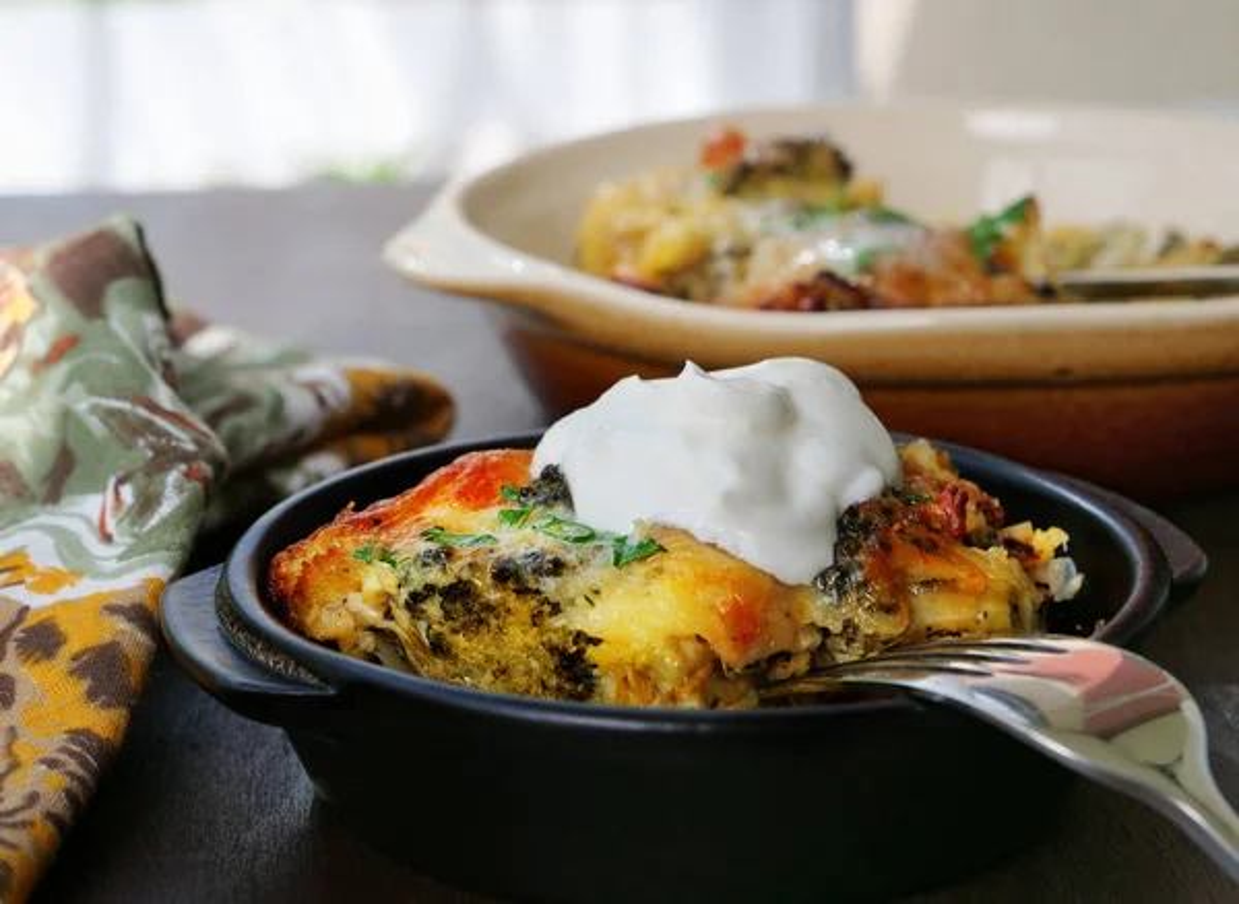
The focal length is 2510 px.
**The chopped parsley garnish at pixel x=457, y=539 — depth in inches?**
16.3 inches.

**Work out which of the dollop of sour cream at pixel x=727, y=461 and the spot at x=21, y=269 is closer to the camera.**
The dollop of sour cream at pixel x=727, y=461.

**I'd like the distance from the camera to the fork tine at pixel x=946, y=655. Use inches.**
15.1 inches.

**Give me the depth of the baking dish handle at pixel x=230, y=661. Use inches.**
15.4 inches.

